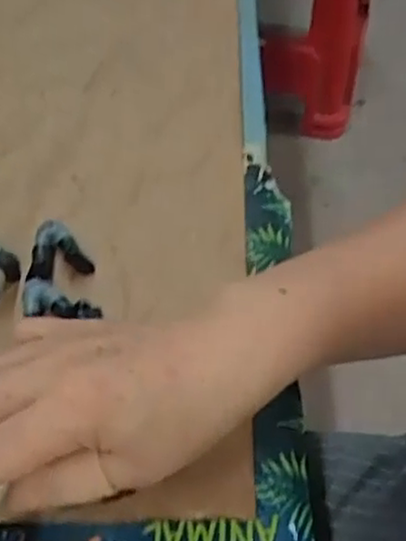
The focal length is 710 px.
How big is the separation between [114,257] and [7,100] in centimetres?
16.0

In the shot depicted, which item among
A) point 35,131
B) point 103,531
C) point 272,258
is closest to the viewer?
point 103,531

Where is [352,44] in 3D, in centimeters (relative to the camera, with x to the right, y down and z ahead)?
(30.3, -45.8, 147.3)

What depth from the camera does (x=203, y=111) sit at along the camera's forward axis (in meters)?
0.49

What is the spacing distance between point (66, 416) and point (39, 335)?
0.179 ft

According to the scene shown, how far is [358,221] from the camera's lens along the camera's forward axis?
5.006 ft

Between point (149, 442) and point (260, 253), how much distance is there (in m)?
0.17

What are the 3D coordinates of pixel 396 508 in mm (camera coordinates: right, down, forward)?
(118, 145, 434)

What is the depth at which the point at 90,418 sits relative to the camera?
0.26 m

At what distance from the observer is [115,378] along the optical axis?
0.877 feet

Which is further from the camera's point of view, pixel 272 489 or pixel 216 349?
pixel 272 489

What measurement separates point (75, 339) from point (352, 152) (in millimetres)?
1303

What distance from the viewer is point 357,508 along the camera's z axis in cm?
45.2

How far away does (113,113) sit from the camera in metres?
0.48

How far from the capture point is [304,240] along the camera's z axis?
4.941ft

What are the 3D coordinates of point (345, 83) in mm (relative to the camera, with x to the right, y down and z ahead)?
(306, -401, 1557)

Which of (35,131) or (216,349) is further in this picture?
(35,131)

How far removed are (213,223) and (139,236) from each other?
0.149 feet

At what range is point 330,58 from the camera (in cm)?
146.0

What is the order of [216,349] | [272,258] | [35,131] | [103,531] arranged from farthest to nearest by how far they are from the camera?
[35,131] → [272,258] → [103,531] → [216,349]

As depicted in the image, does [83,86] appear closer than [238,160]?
No

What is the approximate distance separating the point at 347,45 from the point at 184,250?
1.18 m

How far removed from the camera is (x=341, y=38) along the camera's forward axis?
1428 millimetres
